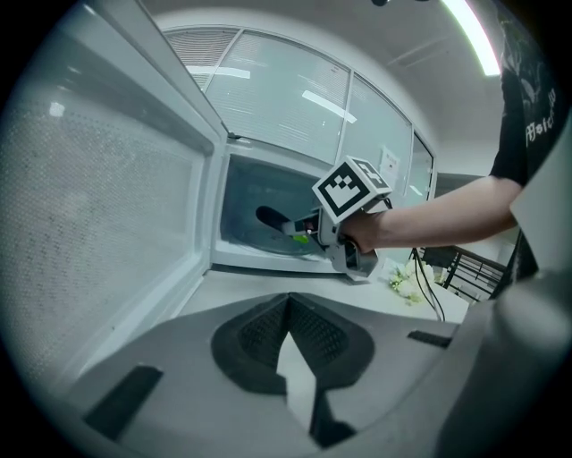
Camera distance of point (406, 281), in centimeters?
28.9 centimeters
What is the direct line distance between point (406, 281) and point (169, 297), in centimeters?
49.6 centimeters
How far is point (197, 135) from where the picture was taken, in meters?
0.111 meters
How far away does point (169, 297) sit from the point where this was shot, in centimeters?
10.9 centimeters
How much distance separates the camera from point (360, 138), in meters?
0.990 meters
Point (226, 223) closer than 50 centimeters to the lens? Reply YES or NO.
YES
